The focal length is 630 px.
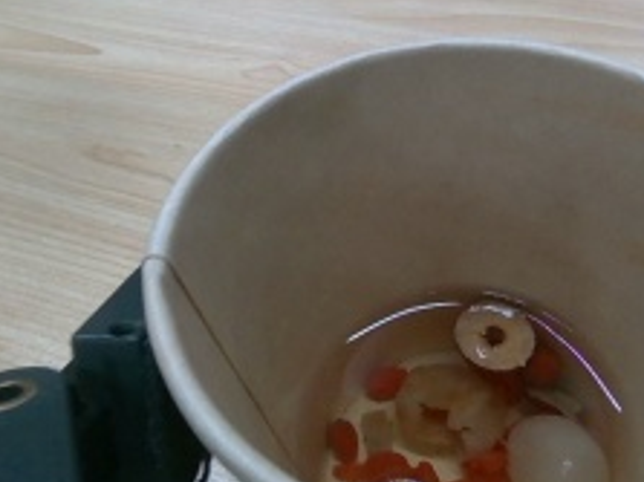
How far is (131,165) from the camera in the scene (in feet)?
0.692

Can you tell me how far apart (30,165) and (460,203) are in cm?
15.7

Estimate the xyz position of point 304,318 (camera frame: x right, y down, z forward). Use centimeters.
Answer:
(-0.3, 1.4, 11.4)

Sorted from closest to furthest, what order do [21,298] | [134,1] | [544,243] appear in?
[544,243], [21,298], [134,1]

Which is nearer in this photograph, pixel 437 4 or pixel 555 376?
pixel 555 376

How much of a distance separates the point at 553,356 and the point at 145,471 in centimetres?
8.6

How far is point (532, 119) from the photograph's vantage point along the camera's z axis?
0.322 feet

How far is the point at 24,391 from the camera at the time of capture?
0.225 ft

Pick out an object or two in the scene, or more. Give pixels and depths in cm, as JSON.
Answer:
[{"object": "cup", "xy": [599, 186], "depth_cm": 9.7}]

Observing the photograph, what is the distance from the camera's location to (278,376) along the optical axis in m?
0.106

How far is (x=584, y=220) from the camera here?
0.345 ft

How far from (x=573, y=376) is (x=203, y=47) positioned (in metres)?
0.196

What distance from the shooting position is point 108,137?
22.3 cm

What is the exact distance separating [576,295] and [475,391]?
0.029 m

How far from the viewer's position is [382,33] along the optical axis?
25.2 centimetres

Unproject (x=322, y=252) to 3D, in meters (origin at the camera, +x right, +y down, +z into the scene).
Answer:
(0.000, 0.002, 0.112)

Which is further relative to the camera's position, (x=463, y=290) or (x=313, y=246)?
(x=463, y=290)

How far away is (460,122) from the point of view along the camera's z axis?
104mm
